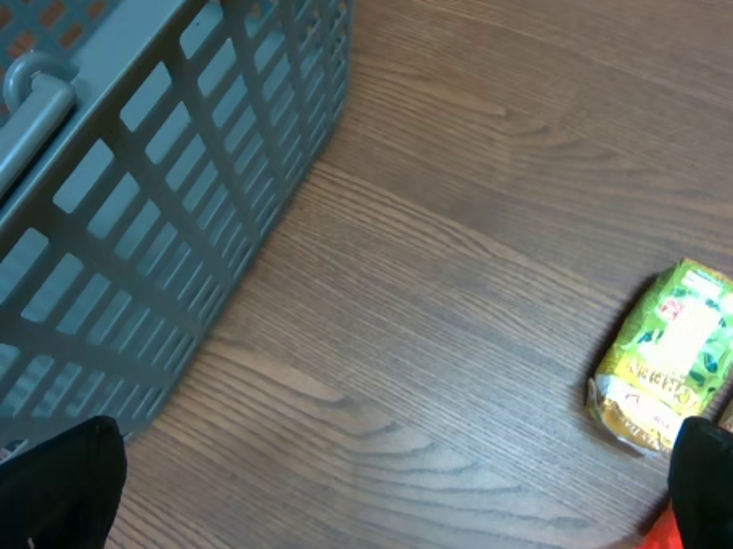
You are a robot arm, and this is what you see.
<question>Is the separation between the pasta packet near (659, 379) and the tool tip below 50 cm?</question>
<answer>Yes</answer>
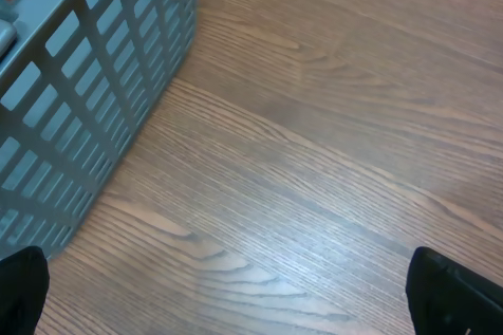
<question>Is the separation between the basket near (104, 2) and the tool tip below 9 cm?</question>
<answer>No</answer>
